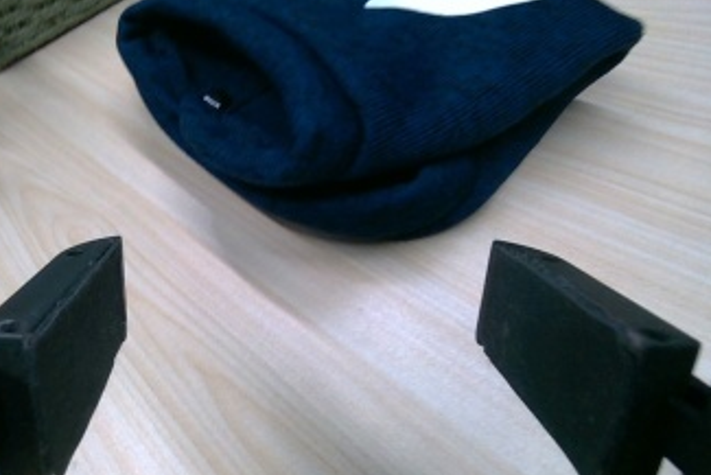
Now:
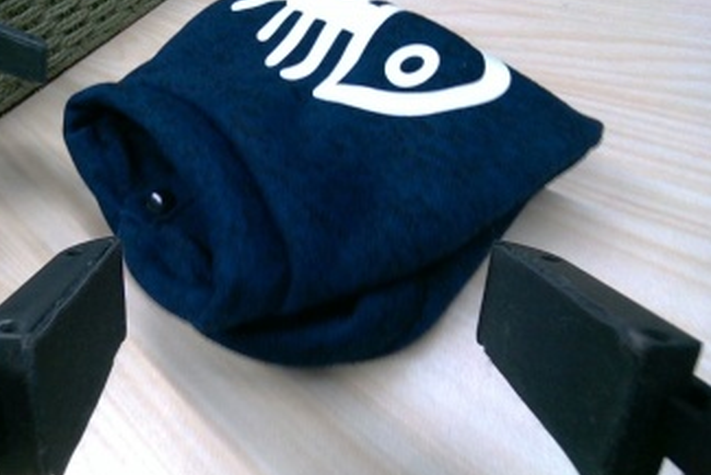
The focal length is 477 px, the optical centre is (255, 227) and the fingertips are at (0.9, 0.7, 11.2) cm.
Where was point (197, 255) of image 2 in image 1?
[263, 133]
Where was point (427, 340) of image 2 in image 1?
[476, 219]
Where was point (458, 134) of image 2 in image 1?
[512, 25]
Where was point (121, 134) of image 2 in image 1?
[175, 44]
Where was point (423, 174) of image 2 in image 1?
[480, 59]
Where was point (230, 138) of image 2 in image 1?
[295, 31]
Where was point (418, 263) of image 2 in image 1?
[477, 135]
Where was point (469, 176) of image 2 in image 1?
[525, 57]
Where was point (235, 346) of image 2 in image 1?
[299, 216]
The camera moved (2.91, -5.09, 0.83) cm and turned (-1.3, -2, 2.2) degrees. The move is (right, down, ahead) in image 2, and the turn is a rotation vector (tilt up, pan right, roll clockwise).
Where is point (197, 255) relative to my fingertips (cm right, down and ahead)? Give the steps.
Match in image 1: (263, 133)
Lens distortion: small
Without the rotation = (263, 133) rotated by (1.3, 2, -2.2) degrees = (276, 121)
Parallax in y = 121 - 255 = -134 px
Pixels from centre = 121 - 227 = -106 px
Depth = (focal length * move down - pixels from centre * move ahead) / parallax = (477 * (-5.09) - (-106) * 0.83) / (-134) = (-2427.93 - (-87.98)) / (-134) = -2339.95 / (-134) = 17.5 cm
Right of the camera = (x - centre x) * depth / focal length = (197 - 255) * 17.5 / 477 = -2.1 cm
Down from the camera = (y - centre y) * depth / focal length = (255 - 227) * 17.5 / 477 = 1.0 cm
Offset = (right, down, depth) - fingertips = (-2.1, 1.0, 17.5) - (0.9, 0.7, 11.2) = (-3.0, 0.3, 6.3) cm
If I closed now, would that point be between the fingertips? no
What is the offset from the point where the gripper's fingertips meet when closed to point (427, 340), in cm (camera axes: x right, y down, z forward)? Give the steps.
Match in image 1: (476, 219)
Lens distortion: small
Without the rotation = (476, 219) rotated by (1.3, 2, -2.2) degrees = (496, 199)
Parallax in y = 199 - 340 = -141 px
Pixels from centre = 199 - 227 = -28 px
Depth = (focal length * move down - pixels from centre * move ahead) / parallax = (477 * (-5.09) - (-28) * 0.83) / (-141) = (-2427.93 - (-23.24)) / (-141) = -2404.69 / (-141) = 17.1 cm
Right of the camera = (x - centre x) * depth / focal length = (427 - 255) * 17.1 / 477 = 6.2 cm
Down from the camera = (y - centre y) * depth / focal length = (340 - 227) * 17.1 / 477 = 4.1 cm
Offset = (right, down, depth) - fingertips = (6.2, 4.1, 17.1) - (0.9, 0.7, 11.2) = (5.3, 3.4, 5.9) cm
If I closed now, would that point be between the fingertips? no
